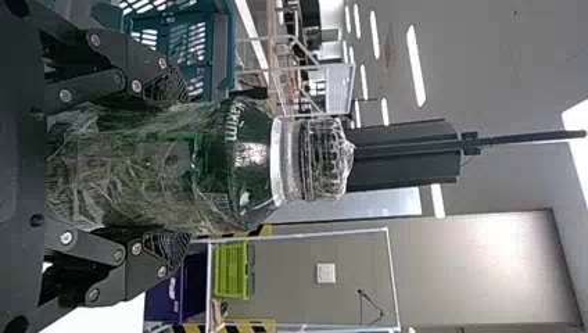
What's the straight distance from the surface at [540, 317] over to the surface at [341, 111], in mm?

1908 mm

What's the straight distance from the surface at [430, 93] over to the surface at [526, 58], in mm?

1735 mm

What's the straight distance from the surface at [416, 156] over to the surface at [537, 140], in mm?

517 mm

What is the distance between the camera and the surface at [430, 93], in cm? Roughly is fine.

It's roughly 410 cm from the lens.

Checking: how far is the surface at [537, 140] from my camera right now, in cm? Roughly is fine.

It's 134 cm away.

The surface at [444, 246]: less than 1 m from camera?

no

